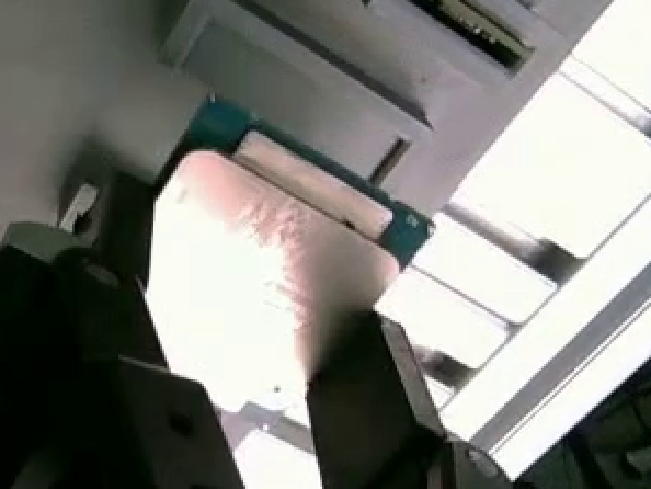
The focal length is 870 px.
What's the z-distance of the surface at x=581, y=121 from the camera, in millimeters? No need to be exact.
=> It's 211mm away.
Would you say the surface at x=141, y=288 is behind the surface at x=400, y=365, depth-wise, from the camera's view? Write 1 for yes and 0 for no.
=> 0
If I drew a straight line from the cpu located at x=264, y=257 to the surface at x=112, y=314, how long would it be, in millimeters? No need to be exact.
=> ~47mm
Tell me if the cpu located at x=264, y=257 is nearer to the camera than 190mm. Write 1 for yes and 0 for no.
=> 1
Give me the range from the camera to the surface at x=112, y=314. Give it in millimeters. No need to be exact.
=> The camera is 105mm from the surface at x=112, y=314.
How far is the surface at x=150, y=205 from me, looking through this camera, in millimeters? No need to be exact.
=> Roughly 140mm from the viewpoint.
